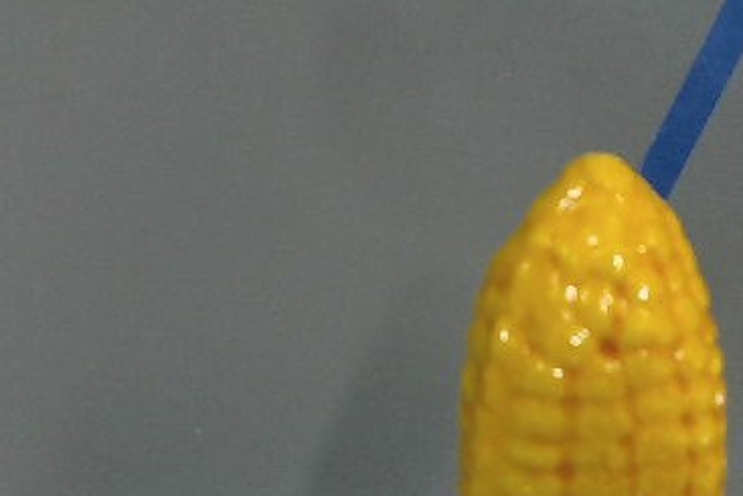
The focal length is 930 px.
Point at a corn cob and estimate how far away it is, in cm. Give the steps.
Position in the image: (592, 416)
Edge pixels: (464, 376), (721, 376)
Size in pixels = 721 - 464 = 257 px
Physical size: about 3.7 cm
Depth = focal length * physical size / size in pixels = 930 * 3.7 / 257 = 13.4 cm
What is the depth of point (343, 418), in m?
0.254
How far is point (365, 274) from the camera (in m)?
0.251
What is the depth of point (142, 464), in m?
0.261
